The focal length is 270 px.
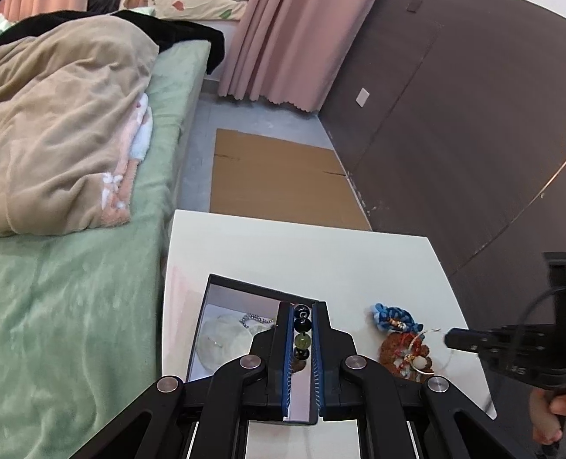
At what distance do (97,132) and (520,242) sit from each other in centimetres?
96.1

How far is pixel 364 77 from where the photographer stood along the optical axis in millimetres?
1274

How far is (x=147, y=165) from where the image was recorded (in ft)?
1.24

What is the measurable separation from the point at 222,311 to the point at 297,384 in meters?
0.11

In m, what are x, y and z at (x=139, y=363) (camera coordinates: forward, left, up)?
(0.207, 0.140, -0.125)

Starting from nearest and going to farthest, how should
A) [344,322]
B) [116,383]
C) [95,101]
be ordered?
[116,383] < [344,322] < [95,101]

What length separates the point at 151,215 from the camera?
0.32 meters

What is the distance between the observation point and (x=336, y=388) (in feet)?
0.22

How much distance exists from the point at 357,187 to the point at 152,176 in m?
1.10

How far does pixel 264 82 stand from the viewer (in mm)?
1483

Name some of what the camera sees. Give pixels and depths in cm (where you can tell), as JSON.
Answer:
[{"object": "silver chain", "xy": [252, 320]}, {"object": "beige blanket", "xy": [45, 120]}, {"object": "open black jewelry box", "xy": [228, 286], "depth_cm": 23.4}, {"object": "dark wall", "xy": [494, 133], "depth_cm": 59.3}, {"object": "green sheet", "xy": [59, 307]}, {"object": "dark bead bracelet", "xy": [302, 336]}]

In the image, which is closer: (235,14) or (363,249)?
(363,249)

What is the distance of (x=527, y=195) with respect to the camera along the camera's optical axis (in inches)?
19.46

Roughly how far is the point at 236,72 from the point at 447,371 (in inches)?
64.54

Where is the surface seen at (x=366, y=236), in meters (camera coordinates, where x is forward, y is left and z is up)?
(0.418, -0.134, -0.011)

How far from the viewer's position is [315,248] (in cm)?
36.6

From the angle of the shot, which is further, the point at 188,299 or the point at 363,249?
the point at 363,249

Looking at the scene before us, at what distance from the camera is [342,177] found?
4.478 feet
